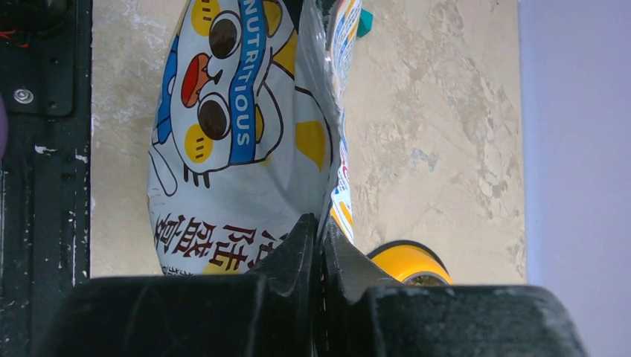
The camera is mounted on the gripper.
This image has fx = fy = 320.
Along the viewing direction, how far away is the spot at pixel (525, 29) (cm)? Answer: About 65.0 cm
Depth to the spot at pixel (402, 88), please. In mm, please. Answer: About 496 mm
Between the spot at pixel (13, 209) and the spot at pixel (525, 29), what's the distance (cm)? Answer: About 84.9 cm
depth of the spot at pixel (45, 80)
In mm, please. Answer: About 292 mm
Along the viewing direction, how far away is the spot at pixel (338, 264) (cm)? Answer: About 8.9 cm
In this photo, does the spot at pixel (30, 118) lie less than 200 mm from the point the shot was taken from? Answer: Nope
